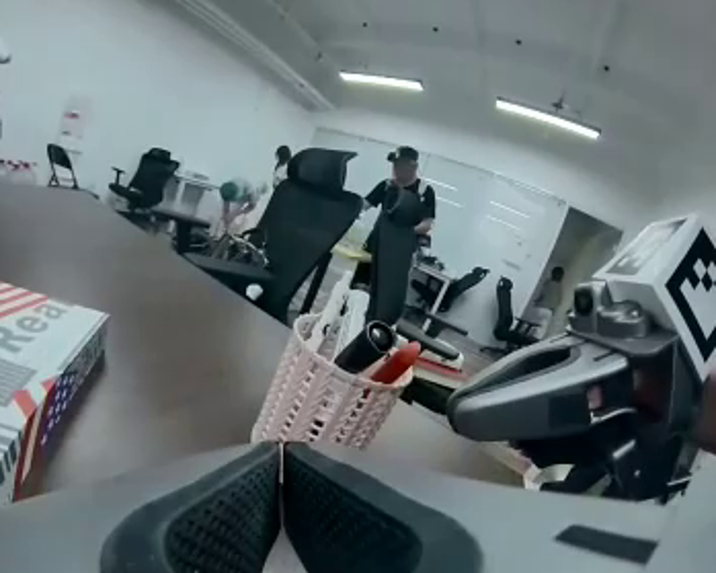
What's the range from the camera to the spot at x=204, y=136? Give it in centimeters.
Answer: about 369.4 centimeters
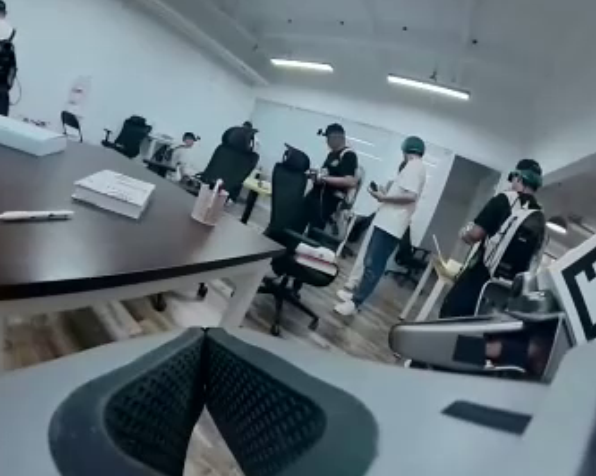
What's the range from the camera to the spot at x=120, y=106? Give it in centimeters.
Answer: about 333.4 centimeters
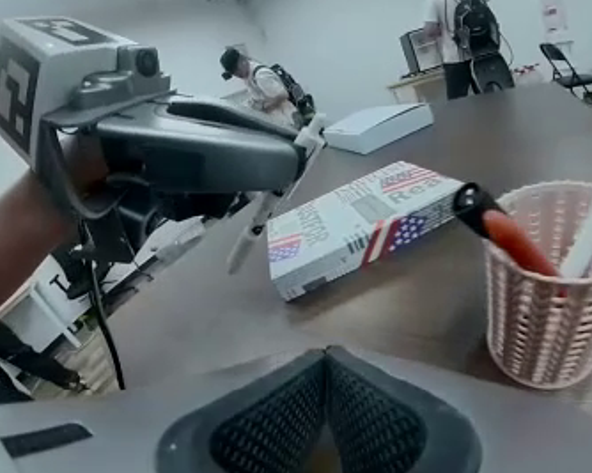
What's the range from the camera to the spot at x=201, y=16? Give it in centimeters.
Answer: about 327.3 centimeters
